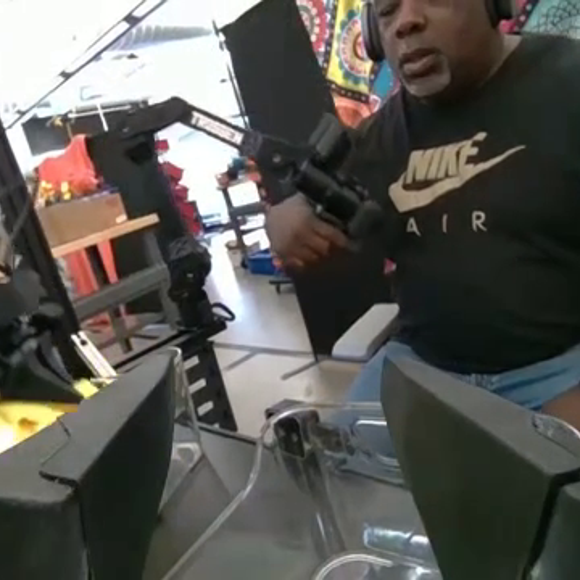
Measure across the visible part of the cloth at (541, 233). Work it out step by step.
Physical span ≈ 34.9 cm
Endpoints: (494, 78), (576, 344)
Apparent span = √((576 − 494)² + (344 − 78)²) = 278 px
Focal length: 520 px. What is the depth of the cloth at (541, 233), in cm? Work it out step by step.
Distance from the camera = focal length × physical span / apparent span = 520 × 34.9 / 278 = 65.3 cm
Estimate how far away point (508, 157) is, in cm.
61.5
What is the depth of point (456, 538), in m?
0.08
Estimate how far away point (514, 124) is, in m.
0.61
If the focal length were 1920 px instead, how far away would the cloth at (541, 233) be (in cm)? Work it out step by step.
Distance from the camera = focal length × physical span / apparent span = 1920 × 34.9 / 278 = 241.0 cm
